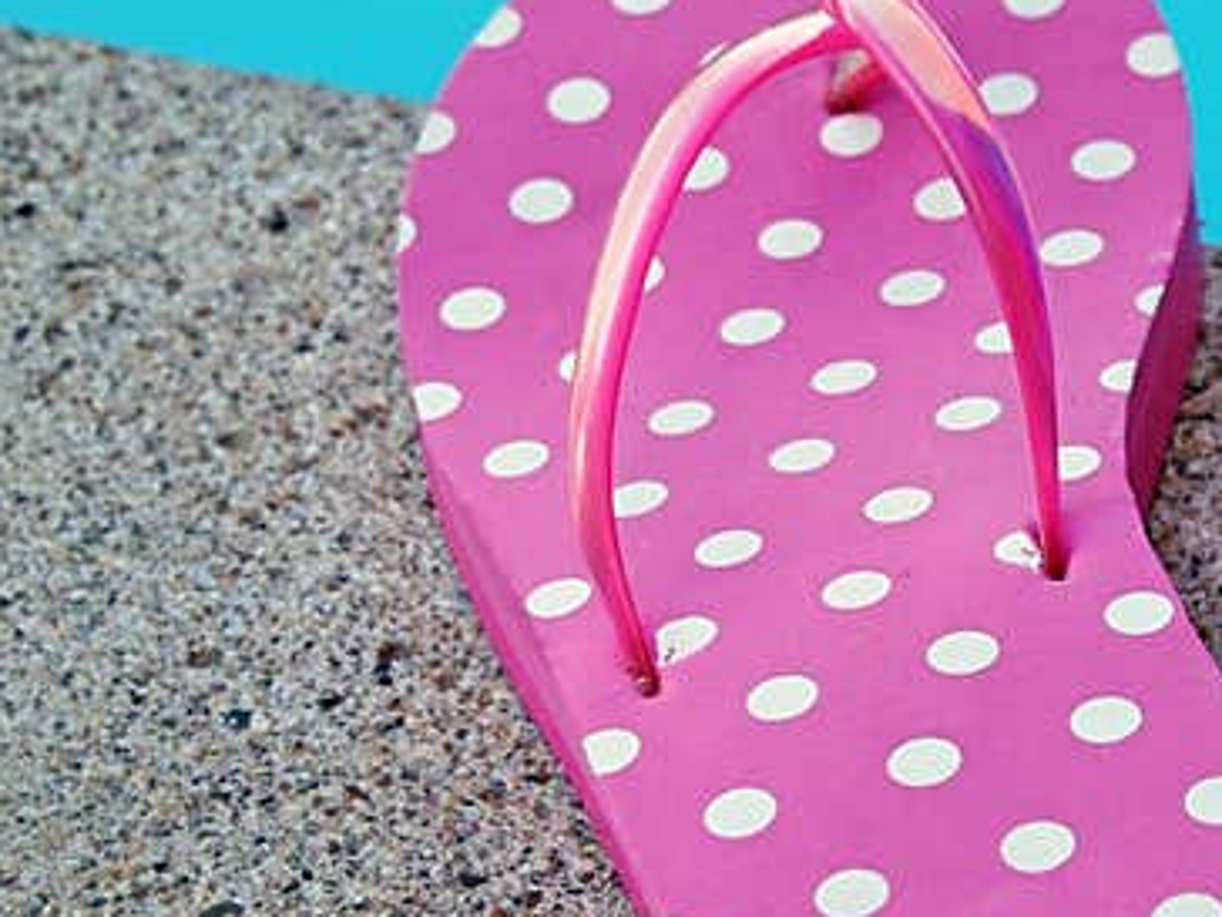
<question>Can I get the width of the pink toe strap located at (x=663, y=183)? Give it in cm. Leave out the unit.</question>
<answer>8</answer>
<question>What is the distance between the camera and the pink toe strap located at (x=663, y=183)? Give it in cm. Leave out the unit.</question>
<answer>64</answer>
